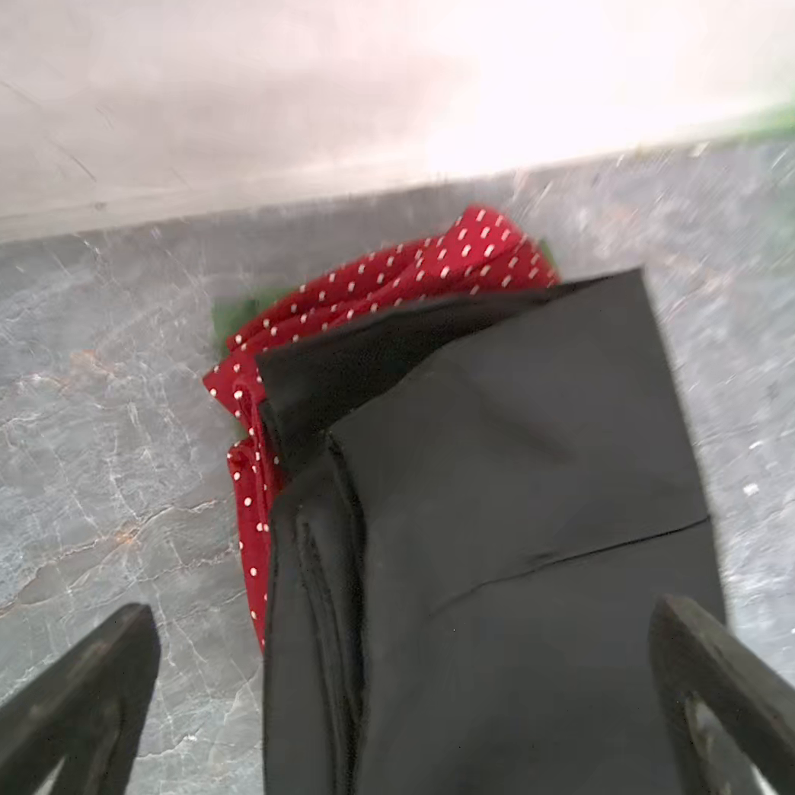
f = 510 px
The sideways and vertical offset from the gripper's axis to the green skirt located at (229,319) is 0.11 m left and 0.04 m down.
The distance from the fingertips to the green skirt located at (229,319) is 0.25 m.
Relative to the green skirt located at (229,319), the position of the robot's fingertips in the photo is lower.
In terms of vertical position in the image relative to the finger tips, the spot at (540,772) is further down.
